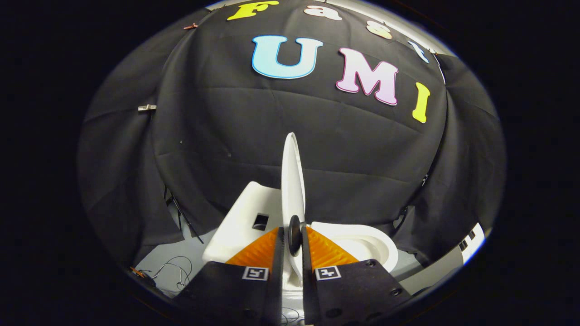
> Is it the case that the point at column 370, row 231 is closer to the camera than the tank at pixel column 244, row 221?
no
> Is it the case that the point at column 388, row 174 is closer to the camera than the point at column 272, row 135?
no
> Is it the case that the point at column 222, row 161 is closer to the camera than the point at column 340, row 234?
no
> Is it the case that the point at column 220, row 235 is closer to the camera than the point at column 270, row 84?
yes
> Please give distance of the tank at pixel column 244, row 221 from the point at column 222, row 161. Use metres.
That's roughly 0.463 m.
